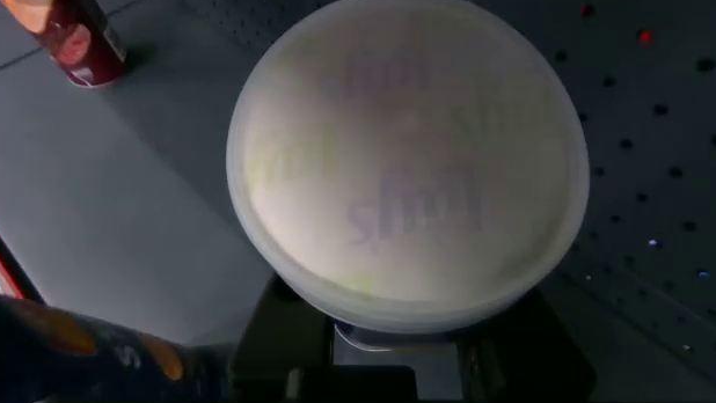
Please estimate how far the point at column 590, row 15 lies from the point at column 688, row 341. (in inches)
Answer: About 8.2 in.
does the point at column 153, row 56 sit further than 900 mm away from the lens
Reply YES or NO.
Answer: NO.
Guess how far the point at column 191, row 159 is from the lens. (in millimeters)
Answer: About 355 mm.
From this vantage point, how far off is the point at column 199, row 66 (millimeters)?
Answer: About 423 mm.
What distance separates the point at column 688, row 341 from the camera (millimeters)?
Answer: About 237 mm.
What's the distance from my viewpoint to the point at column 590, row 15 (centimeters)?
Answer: About 16.2 cm.
